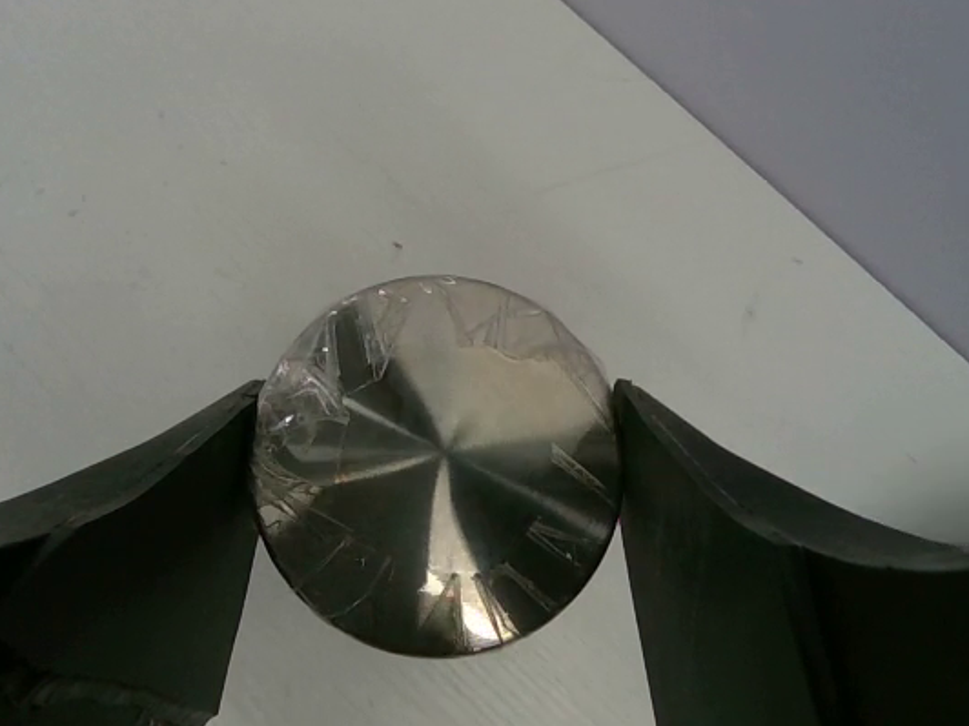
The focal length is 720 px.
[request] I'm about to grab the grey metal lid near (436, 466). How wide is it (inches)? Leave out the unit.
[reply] 2.6
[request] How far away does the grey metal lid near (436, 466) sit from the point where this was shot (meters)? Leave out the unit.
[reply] 0.124
